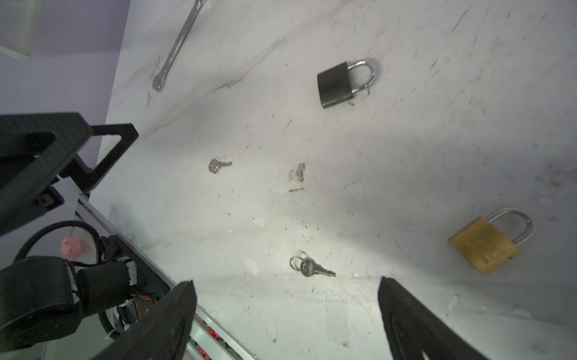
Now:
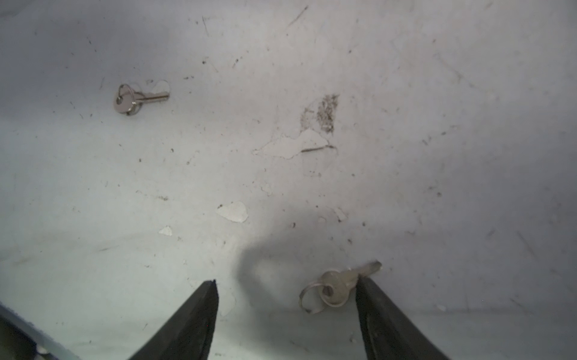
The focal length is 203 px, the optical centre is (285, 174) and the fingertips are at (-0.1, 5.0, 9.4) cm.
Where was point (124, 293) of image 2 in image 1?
[210, 262]
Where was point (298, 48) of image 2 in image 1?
[288, 140]
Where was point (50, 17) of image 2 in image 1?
[183, 126]
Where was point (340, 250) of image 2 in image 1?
[307, 242]
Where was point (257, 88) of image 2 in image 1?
[269, 159]
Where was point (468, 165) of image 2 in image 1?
[366, 198]
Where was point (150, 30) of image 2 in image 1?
[224, 132]
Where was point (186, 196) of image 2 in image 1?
[238, 213]
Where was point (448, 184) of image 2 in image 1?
[357, 208]
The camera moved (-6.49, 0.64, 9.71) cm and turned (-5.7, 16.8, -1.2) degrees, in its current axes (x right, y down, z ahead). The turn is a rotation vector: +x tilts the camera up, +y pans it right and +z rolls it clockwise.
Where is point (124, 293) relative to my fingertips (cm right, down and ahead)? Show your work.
Same point in image 1: (210, 262)
Lens distortion: small
Corrected for the turn = (210, 262) rotated by (5.7, -16.8, 1.2) degrees = (135, 249)
Disparity in y = 249 - 293 = -44 px
Pixels from centre = 249 - 174 = 75 px
Depth = (focal length * move down - pixels from centre * move ahead) / disparity = (203 * 0.64 - 75 * 9.71) / (-44) = (129.92 - 728.25) / (-44) = -598.33 / (-44) = 13.6 cm
Right of the camera ≈ -10.8 cm
Down from the camera ≈ 7.5 cm
Offset = (right, down, depth) - fingertips = (-10.8, 7.5, 13.6) - (-0.1, 5.0, 9.4) = (-10.7, 2.5, 4.2) cm
Is that point where the fingertips would close? no
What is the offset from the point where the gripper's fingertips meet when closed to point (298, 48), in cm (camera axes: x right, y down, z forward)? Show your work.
Same point in image 1: (288, 140)
Lens distortion: small
Corrected for the turn = (288, 140) rotated by (5.7, -16.8, 1.2) degrees = (227, 116)
Disparity in x = 227 - 298 = -71 px
Pixels from centre = 227 - 285 = -58 px
Depth = (focal length * move right - pixels from centre * move ahead) / disparity = (203 * (-6.49) - (-58) * 9.71) / (-71) = (-1317.47 - (-563.18)) / (-71) = -754.29 / (-71) = 10.6 cm
Right of the camera ≈ 0.7 cm
Down from the camera ≈ -6.1 cm
Offset = (right, down, depth) - fingertips = (0.7, -6.1, 10.6) - (-0.1, 5.0, 9.4) = (0.8, -11.1, 1.2) cm
Is that point where the fingertips would close? no
